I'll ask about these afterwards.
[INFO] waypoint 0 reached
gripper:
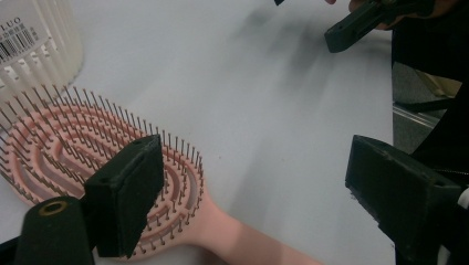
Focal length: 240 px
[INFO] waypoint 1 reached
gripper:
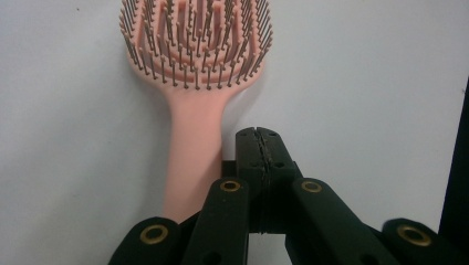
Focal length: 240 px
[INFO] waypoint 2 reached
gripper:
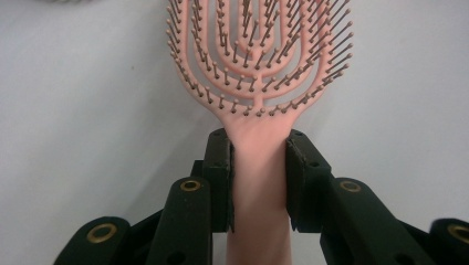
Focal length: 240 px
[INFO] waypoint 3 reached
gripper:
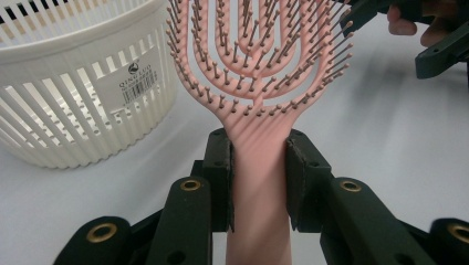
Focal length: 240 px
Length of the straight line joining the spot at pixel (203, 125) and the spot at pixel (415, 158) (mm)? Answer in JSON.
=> {"value_mm": 195}
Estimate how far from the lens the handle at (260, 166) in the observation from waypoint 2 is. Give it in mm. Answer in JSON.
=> {"value_mm": 86}
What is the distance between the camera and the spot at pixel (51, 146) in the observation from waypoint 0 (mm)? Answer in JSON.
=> {"value_mm": 146}
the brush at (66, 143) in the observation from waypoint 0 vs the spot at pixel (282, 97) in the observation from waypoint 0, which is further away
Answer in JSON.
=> {"value": "spot at pixel (282, 97) in the observation from waypoint 0"}
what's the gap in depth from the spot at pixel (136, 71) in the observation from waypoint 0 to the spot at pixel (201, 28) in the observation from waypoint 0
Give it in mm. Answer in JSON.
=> {"value_mm": 55}
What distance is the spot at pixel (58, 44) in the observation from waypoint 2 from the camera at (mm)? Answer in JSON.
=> {"value_mm": 146}
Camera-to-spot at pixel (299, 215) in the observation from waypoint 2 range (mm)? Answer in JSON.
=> {"value_mm": 77}
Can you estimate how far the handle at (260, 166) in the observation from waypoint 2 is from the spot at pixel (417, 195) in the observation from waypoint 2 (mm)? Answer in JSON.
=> {"value_mm": 121}
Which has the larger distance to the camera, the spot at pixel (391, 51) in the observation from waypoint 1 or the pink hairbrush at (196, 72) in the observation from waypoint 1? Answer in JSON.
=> {"value": "spot at pixel (391, 51) in the observation from waypoint 1"}
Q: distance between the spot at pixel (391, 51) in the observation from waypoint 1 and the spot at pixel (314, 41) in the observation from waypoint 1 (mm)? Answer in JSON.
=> {"value_mm": 56}
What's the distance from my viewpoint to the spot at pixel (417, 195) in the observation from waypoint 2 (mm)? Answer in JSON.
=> {"value_mm": 145}
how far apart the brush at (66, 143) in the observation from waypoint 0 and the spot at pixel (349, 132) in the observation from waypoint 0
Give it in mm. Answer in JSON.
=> {"value_mm": 219}
